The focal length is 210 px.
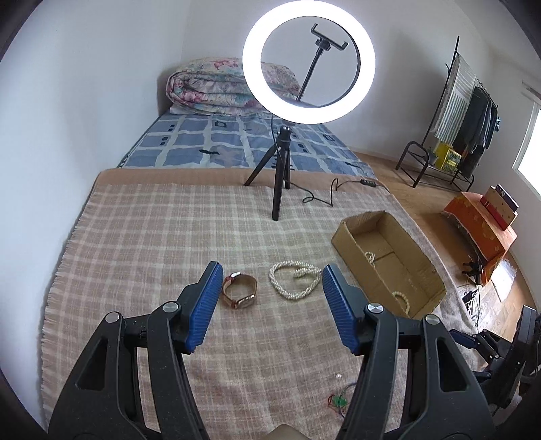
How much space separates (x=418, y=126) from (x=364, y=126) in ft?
2.591

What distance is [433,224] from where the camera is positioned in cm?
125.6

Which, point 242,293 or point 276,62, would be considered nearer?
point 242,293

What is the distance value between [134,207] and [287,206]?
1.207 feet

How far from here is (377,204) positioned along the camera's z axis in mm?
610

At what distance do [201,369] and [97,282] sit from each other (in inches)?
8.92

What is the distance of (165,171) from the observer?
1.703ft

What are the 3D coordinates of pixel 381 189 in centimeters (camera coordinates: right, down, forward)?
(41.2, -9.0, 70.3)

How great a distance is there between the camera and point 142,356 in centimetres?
19.8

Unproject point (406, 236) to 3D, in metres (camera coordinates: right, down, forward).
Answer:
(0.324, 0.056, 0.423)

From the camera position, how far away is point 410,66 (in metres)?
1.296

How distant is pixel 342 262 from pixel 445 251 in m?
1.233

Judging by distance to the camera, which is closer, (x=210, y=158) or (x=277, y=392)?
(x=277, y=392)

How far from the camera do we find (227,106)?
1005 mm

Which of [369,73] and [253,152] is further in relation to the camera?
[253,152]

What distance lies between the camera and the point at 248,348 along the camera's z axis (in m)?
0.252

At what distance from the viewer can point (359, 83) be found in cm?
33.0

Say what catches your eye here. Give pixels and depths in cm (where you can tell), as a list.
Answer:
- checked blanket (142, 237): 35.1 cm
- tripod (280, 176): 45.3 cm
- lit ring light (308, 62)
- clothes rack (463, 114)
- folded quilt (216, 86): 91.2 cm
